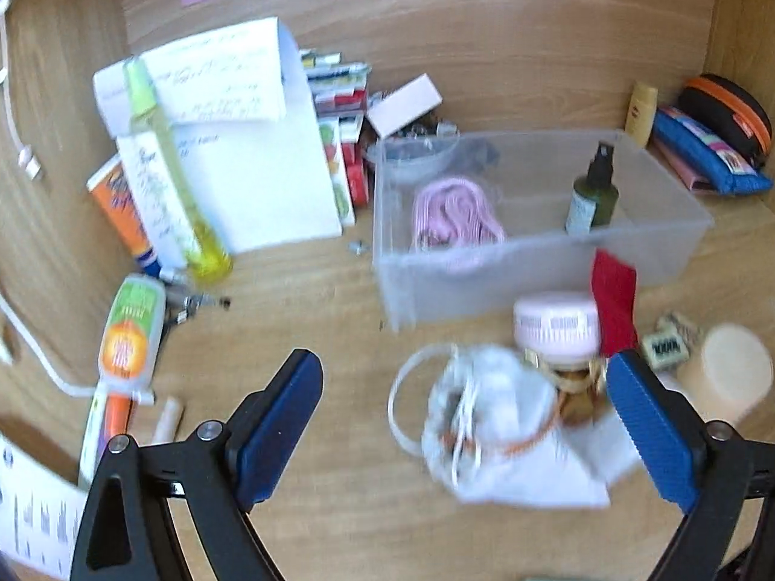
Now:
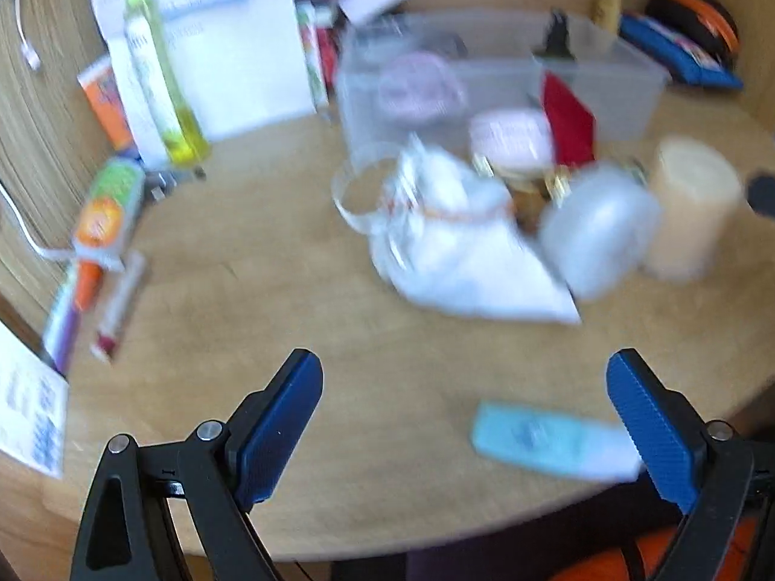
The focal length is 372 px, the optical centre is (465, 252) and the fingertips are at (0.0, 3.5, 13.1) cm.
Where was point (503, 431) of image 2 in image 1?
out of view
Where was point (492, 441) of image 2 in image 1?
out of view
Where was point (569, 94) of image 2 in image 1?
[616, 263]
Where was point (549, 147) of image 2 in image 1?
[595, 338]
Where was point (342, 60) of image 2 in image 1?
[374, 194]
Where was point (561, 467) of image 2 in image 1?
out of view
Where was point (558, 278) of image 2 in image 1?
[595, 474]
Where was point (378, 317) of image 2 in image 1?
[429, 501]
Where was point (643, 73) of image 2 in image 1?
[690, 226]
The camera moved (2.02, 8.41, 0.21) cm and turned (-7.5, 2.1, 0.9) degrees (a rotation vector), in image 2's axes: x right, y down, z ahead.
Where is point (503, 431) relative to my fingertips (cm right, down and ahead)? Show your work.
Same point in image 1: out of view, so can't triangulate
Depth by eye ≈ 14.6 cm
Right of the camera ≈ 1.6 cm
Down from the camera ≈ 7.7 cm
Offset = (right, down, depth) - fingertips = (1.6, 7.7, 14.6) - (0.0, 3.5, 13.1) = (1.6, 4.2, 1.5) cm
Would the fingertips close on that exact spot? no
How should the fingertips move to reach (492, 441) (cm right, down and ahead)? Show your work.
Same point in image 1: out of view, so can't triangulate
Depth by eye ≈ 14.4 cm
Right of the camera ≈ 1.2 cm
Down from the camera ≈ 8.1 cm
Offset = (right, down, depth) - fingertips = (1.2, 8.1, 14.4) - (0.0, 3.5, 13.1) = (1.2, 4.6, 1.3) cm
Would the fingertips close on that exact spot? no
